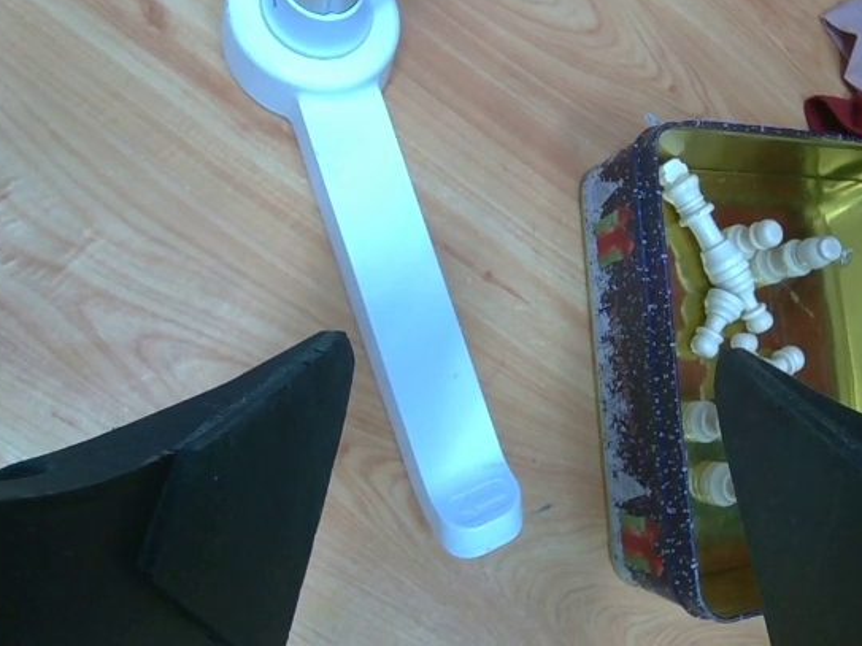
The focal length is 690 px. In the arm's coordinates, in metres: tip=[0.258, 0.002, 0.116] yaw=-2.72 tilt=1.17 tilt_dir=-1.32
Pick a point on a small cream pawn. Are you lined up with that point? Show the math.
Small cream pawn: at (726, 305)
Spot straight below the gripper: (431, 389)
Offset right in the image ≈ 0.121 m
Offset up in the image ≈ 0.040 m
Image right, in the arm's axes = (cos(yaw), sin(yaw)) = (cos(-2.72), sin(-2.72)) = (-0.912, -0.409)
Image up, in the arm's axes = (-sin(yaw), cos(yaw)) = (0.409, -0.912)
Move = offset right · image right + offset up · image up = 0.121 · (-0.912, -0.409) + 0.040 · (0.409, -0.912) = (-0.094, -0.086) m
Target = tip + move = (0.258, 0.002) + (-0.094, -0.086) = (0.164, -0.084) m
Distance to move = √((-0.094)² + (-0.086)²) = 0.127 m
Lined up (within 0.02 m)? 0.127 ≥ 0.02, so no
